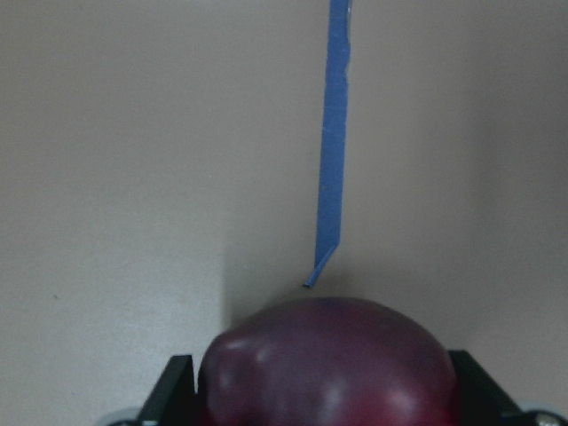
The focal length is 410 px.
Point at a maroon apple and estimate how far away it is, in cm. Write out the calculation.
Pixel: (330, 361)
Edges: (202, 361), (450, 361)
Span in the image = 450 - 202 = 248 px
Actual span ≈ 8.3 cm
Distance from the camera = focal length · actual span / span in the image = 410 · 8.3 / 248 = 13.7 cm
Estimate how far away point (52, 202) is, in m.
0.18
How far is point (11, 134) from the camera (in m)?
0.18
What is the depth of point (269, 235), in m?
0.17
